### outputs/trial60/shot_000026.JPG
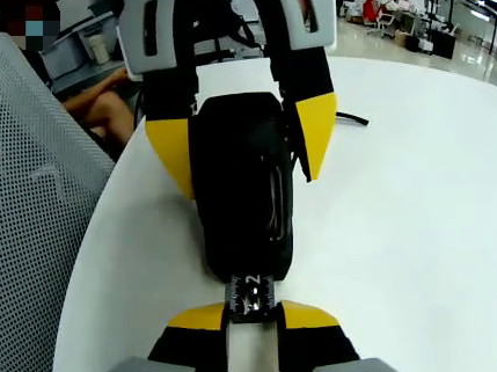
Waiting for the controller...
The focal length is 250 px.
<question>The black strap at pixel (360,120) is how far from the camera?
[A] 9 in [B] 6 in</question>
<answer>[A]</answer>
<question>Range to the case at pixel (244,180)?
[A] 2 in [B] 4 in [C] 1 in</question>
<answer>[B]</answer>
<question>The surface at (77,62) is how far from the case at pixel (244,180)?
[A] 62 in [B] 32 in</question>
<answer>[A]</answer>
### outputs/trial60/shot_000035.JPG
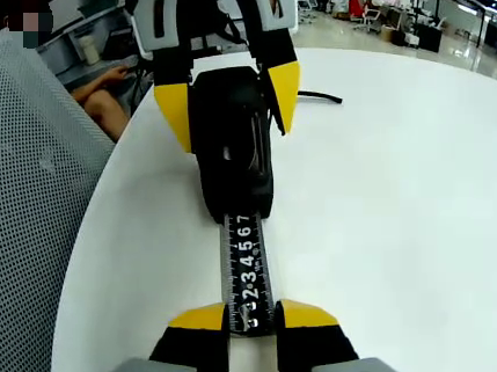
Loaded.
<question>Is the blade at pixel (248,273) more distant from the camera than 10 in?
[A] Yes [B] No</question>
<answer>[B]</answer>
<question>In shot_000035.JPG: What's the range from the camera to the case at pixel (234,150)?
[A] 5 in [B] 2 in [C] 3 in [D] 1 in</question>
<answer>[A]</answer>
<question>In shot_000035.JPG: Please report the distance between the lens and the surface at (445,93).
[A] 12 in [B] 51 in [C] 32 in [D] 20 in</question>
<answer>[A]</answer>
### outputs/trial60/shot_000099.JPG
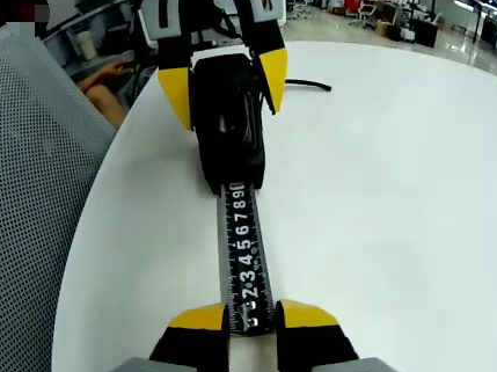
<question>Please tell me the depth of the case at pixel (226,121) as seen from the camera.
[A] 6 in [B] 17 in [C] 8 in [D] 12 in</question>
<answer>[A]</answer>
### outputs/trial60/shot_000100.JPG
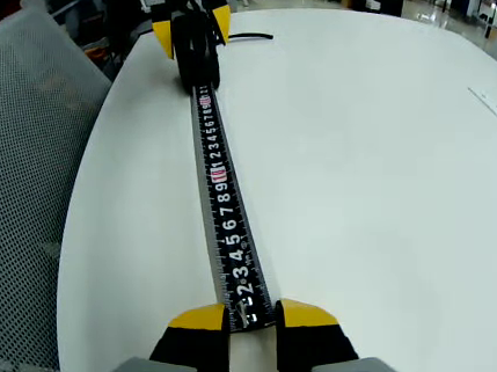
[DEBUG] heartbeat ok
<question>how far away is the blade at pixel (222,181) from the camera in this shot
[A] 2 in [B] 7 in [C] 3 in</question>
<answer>[B]</answer>
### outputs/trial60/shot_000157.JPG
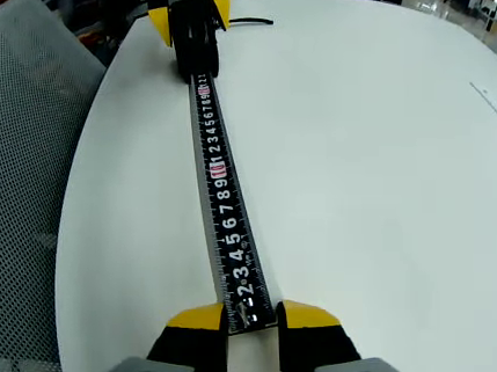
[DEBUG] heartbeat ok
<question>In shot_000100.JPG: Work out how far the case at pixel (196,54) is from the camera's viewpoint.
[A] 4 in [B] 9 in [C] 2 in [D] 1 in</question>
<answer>[B]</answer>
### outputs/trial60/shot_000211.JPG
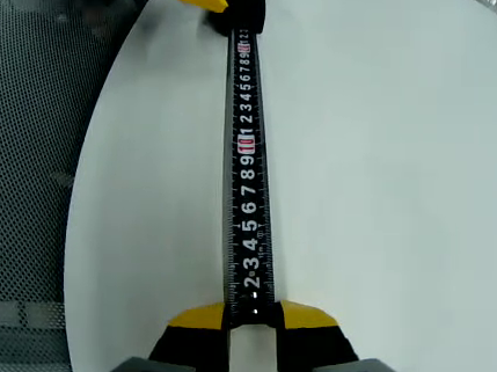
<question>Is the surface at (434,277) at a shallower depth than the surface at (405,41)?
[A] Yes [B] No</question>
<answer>[A]</answer>
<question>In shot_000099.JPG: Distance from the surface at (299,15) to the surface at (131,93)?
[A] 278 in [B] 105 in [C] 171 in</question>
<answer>[C]</answer>
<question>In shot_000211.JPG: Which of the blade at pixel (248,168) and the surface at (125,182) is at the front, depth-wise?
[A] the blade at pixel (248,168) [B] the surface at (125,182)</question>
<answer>[A]</answer>
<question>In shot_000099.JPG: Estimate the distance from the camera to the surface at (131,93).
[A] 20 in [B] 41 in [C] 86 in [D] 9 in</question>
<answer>[B]</answer>
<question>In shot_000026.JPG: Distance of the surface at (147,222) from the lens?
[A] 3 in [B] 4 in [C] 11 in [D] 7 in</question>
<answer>[D]</answer>
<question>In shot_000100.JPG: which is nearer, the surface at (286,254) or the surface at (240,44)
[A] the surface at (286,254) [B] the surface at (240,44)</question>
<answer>[A]</answer>
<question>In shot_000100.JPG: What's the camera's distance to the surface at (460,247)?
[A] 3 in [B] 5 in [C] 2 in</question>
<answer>[B]</answer>
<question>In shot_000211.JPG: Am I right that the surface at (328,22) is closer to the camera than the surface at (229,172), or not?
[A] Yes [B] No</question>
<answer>[B]</answer>
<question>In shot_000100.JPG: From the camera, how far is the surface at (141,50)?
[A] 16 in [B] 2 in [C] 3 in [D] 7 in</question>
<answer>[A]</answer>
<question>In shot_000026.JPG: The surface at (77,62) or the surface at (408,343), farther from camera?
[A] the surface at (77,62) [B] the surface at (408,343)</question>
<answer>[A]</answer>
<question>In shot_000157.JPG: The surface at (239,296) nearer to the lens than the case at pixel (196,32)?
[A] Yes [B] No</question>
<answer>[A]</answer>
